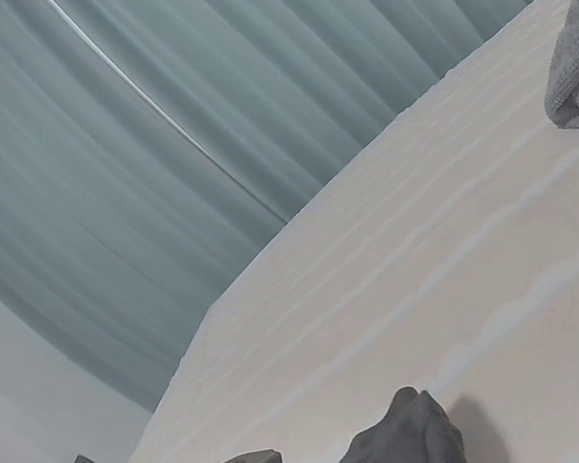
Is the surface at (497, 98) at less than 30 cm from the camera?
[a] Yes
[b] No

[b] No

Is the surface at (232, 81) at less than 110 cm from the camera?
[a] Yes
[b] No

[b] No

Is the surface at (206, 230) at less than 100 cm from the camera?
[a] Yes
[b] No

[b] No

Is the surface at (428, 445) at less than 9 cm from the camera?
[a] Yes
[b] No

[b] No

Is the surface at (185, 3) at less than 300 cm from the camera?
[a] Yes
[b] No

[a] Yes

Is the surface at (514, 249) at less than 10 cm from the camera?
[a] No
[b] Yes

[a] No

